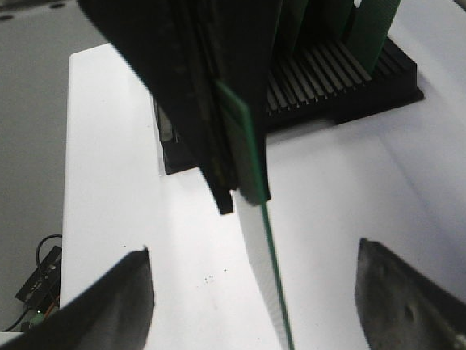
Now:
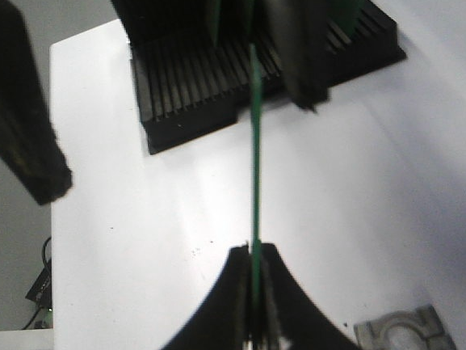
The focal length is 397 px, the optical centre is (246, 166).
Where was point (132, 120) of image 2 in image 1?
[150, 138]
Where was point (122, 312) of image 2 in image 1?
hidden
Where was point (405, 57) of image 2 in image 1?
[422, 98]
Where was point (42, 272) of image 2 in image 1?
[34, 273]
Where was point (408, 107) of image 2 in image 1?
[424, 147]
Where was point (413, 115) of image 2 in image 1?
[428, 157]
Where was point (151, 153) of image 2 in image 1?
[167, 172]
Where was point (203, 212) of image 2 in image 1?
[217, 238]
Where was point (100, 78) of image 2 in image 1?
[119, 92]
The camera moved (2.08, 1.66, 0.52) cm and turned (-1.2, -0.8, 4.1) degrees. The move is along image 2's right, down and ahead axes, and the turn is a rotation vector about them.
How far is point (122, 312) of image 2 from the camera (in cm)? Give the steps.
Same point in image 1: hidden, so can't triangulate
Depth by eye ~ 31.0 cm
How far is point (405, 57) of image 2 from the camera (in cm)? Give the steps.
Same point in image 1: (422, 98)
Lens distortion: small
With the camera's turn undone = (422, 98) rotated by (1.2, 0.8, -4.1) degrees = (424, 76)
Shift in x = 424 - 405 = 19 px
Pixels from centre = 424 - 246 = 178 px
Depth = (focal length * move right - pixels from centre * move ahead) / shift = (397 * 2.08 - 178 * 0.52) / 19 = (825.76 - 92.56) / 19 = 733.2 / 19 = 38.6 cm
